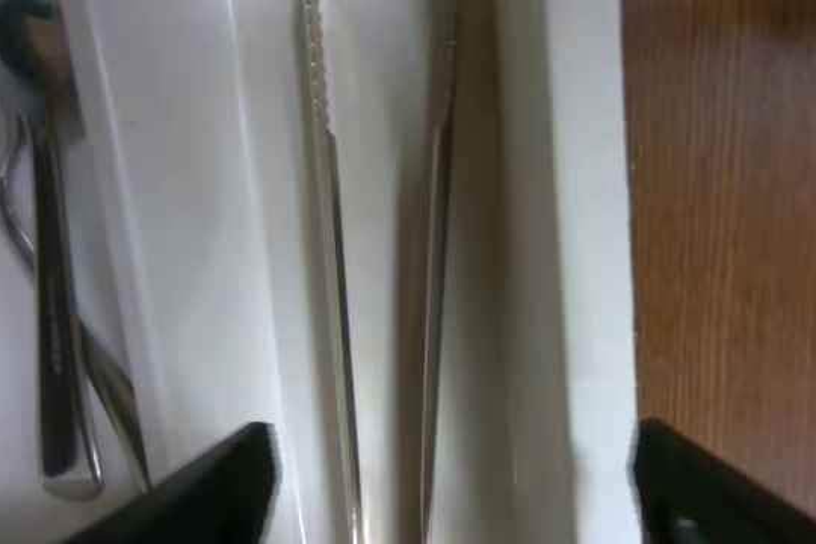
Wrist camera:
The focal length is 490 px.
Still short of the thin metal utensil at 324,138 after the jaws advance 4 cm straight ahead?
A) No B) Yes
B
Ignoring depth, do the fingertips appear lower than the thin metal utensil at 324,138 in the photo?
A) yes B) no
A
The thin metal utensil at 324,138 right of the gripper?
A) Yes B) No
B
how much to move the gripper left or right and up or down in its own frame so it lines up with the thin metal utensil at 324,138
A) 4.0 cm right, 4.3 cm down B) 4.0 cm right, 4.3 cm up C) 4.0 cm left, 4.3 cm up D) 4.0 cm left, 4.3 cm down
C
